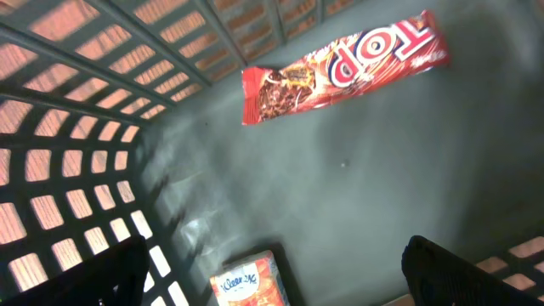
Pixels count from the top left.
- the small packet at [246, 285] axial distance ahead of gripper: 8 centimetres
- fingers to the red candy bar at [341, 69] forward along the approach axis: 16 centimetres
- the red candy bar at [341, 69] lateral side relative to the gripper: right
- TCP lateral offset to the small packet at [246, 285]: left 2 centimetres
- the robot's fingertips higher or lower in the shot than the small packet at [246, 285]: higher
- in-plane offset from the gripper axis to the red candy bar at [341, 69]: right 6 centimetres / up 3 centimetres
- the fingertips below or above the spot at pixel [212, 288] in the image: above
